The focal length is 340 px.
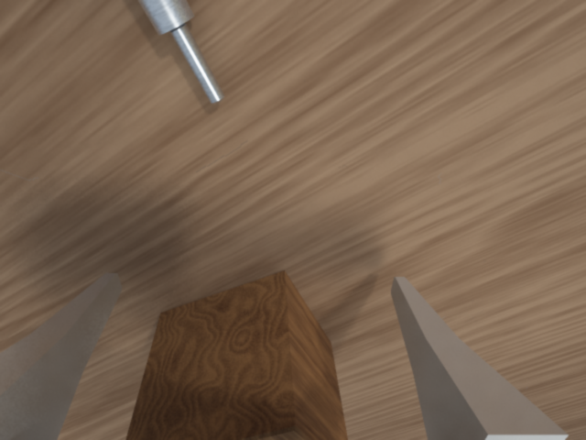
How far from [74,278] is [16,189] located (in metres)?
0.039

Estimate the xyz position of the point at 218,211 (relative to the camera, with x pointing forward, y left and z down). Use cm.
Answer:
(11.2, 2.4, -0.3)

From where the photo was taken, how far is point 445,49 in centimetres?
8.6

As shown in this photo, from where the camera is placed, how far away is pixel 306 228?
0.120m

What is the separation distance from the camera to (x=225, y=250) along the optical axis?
0.406 feet

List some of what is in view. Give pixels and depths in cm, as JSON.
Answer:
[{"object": "cube", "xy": [240, 370], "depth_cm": 10.7}]

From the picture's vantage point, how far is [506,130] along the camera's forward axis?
102 mm

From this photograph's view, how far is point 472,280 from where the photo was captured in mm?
144

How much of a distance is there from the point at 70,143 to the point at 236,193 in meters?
0.047

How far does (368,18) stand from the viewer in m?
0.081

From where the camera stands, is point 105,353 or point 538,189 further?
point 105,353

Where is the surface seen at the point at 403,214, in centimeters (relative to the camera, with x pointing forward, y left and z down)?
(11.9, -3.8, -0.2)

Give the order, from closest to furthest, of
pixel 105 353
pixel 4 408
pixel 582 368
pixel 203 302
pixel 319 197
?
1. pixel 4 408
2. pixel 319 197
3. pixel 203 302
4. pixel 105 353
5. pixel 582 368

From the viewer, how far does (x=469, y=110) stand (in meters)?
0.097

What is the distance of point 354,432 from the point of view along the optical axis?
240mm

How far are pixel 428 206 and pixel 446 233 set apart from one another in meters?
0.016

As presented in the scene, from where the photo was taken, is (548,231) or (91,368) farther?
(91,368)

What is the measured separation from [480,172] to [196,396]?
0.114 metres
